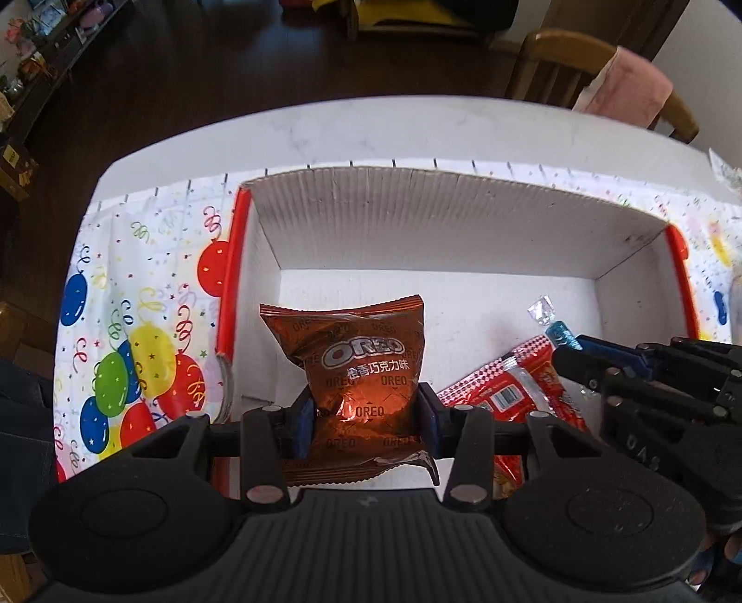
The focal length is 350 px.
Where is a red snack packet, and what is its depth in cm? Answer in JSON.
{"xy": [506, 394], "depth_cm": 21.9}
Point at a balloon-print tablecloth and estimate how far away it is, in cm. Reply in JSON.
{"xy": [125, 353], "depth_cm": 23.4}
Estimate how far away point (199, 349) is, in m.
0.240
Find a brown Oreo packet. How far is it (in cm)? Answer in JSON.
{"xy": [360, 367], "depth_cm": 13.9}
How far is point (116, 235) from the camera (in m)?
0.251
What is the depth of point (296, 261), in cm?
24.7
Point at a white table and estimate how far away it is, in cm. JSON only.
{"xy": [371, 130], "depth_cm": 30.8}
